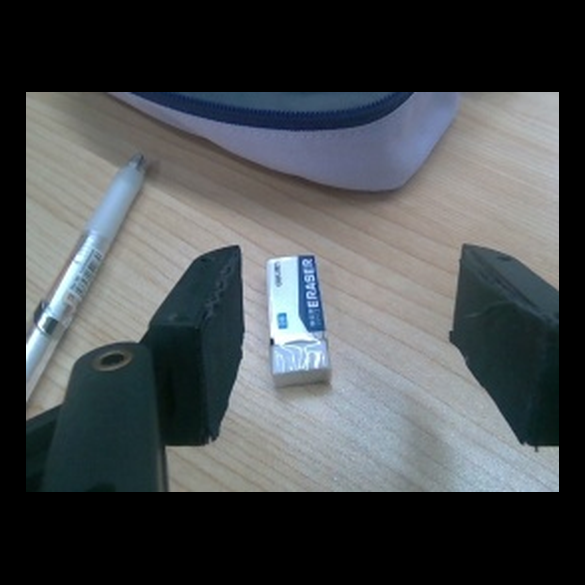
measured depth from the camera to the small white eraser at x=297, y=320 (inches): 5.4
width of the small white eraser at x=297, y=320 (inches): 0.7
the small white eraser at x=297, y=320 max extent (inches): 1.7
